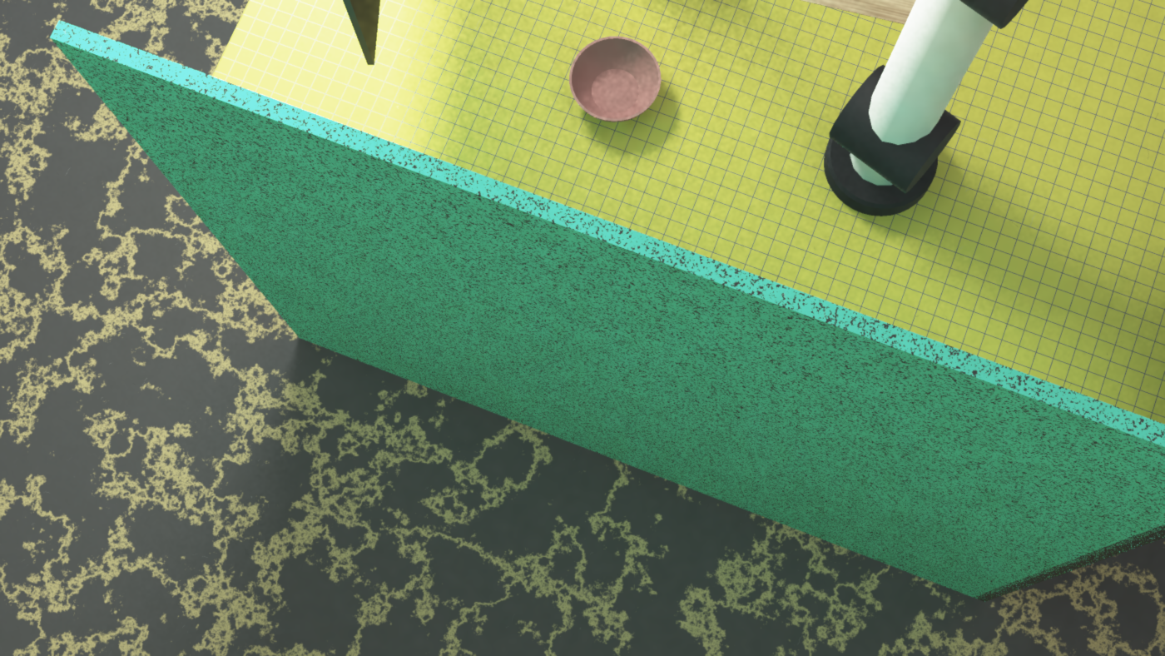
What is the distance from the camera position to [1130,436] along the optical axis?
1.373 m

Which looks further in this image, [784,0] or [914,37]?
[784,0]

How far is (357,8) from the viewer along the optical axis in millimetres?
1620

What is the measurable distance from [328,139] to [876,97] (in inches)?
23.31

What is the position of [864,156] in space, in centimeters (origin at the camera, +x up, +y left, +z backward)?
(19.2, -31.6, -169.7)

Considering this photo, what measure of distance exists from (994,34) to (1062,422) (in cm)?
63.6

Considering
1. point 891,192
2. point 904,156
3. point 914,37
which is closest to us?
point 914,37

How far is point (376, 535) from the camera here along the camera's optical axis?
8.361 feet

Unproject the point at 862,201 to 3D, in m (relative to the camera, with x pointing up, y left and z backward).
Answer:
(0.149, -0.328, -1.772)

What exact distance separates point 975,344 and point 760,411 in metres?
0.267

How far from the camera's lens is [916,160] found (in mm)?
1656

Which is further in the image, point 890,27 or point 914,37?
point 890,27

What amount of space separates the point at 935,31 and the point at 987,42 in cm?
44.0

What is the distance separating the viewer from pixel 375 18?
172.9 cm

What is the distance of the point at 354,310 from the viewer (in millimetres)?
2214

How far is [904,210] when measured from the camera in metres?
1.796

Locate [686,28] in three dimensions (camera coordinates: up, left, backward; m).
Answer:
(0.370, -0.128, -1.871)

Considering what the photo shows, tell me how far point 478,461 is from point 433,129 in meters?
0.869

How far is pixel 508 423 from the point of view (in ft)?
8.504

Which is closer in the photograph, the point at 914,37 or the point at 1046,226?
the point at 914,37

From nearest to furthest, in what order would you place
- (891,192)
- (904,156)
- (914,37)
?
(914,37) → (904,156) → (891,192)

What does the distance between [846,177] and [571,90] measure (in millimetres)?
343

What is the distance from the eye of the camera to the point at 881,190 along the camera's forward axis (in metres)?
1.773
